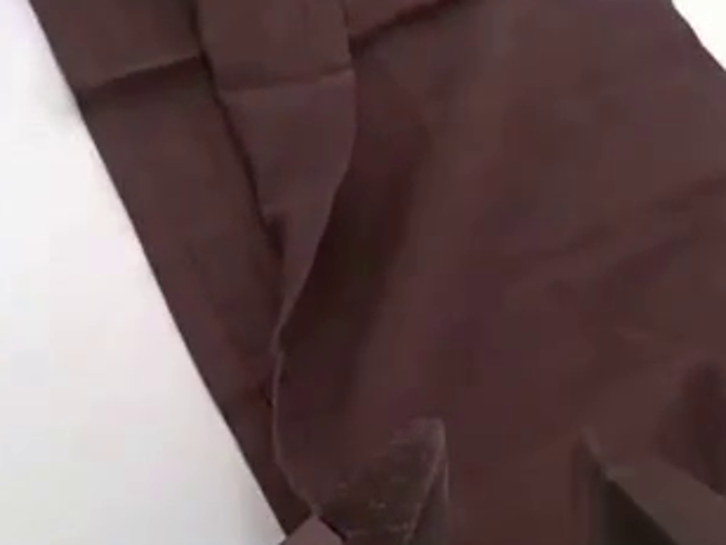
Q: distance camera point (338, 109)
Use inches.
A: 10.7 inches
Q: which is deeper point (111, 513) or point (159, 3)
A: point (159, 3)
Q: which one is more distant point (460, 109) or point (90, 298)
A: point (460, 109)
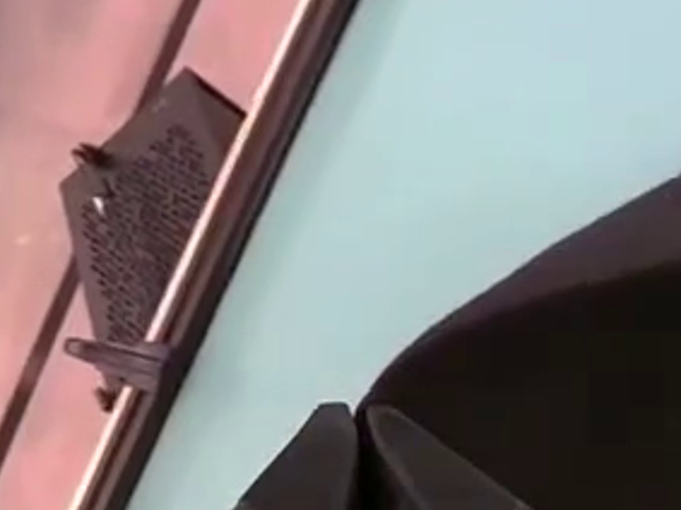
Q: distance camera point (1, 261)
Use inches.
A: 80.8 inches
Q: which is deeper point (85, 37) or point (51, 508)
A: point (85, 37)
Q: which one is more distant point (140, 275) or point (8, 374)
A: point (8, 374)
